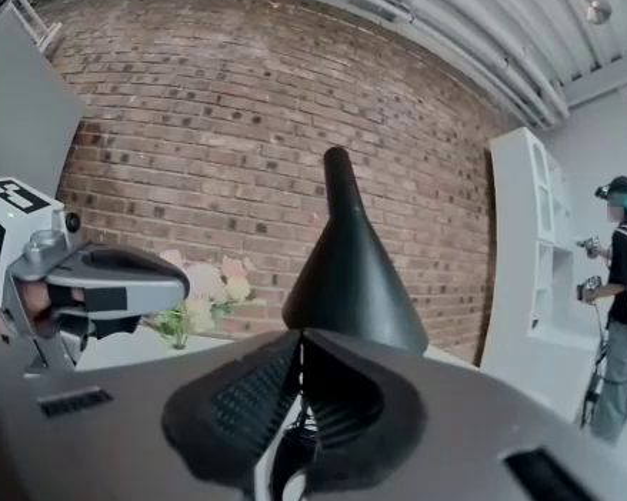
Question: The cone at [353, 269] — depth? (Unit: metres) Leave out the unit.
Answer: 0.218

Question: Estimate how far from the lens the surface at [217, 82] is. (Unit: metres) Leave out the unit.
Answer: 0.658

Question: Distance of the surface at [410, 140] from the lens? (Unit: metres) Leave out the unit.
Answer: 0.958

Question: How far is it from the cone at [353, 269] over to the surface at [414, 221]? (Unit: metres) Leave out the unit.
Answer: 0.885

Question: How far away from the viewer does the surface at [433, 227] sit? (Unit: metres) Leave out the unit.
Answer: 1.012

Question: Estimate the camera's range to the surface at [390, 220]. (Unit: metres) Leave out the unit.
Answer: 0.923

